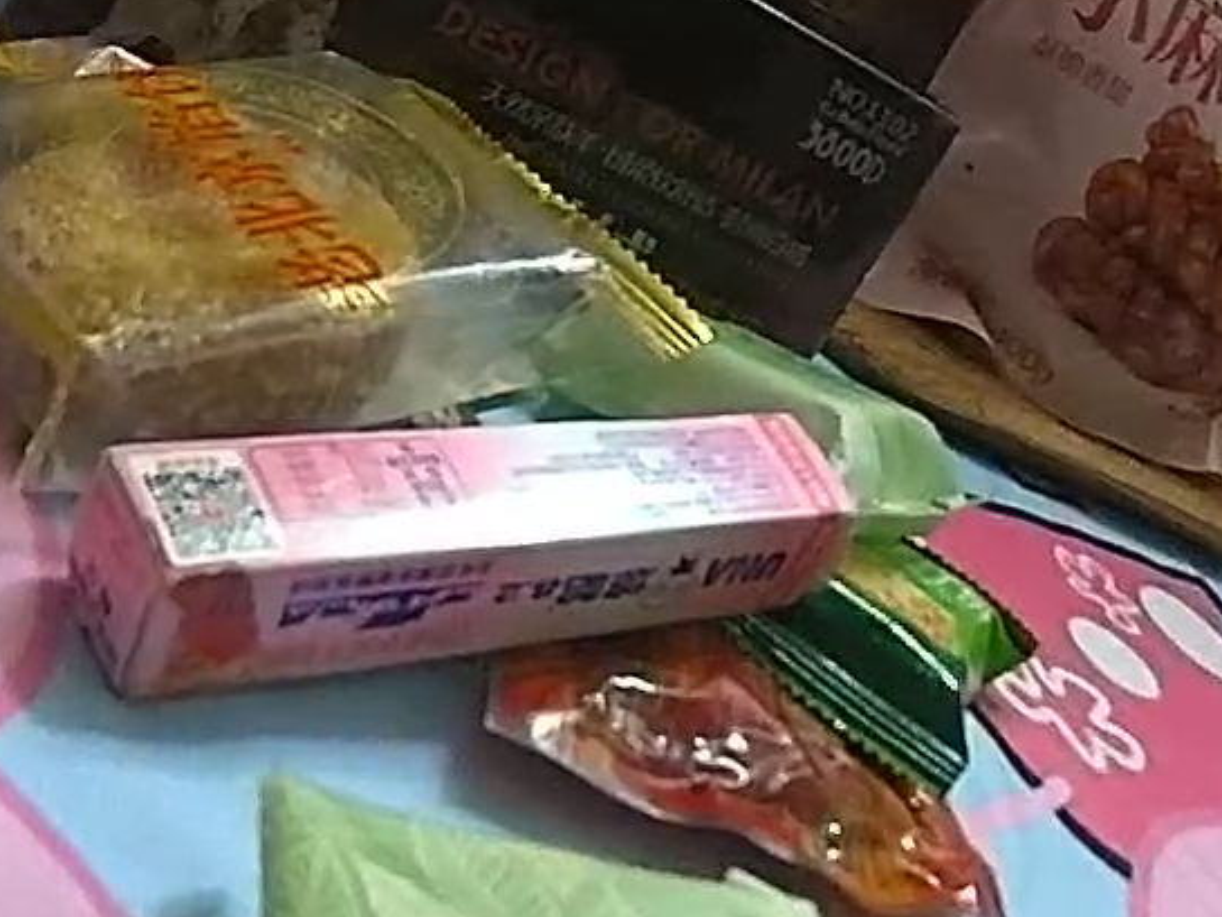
Query: Depth-wise, which is further back, the pink bag or the pink box? Answer in a sentence.
Result: That would be the pink bag.
Query: Could you tell me the width of the pink box? Tell me briefly.
Result: Close to 3.0 centimeters.
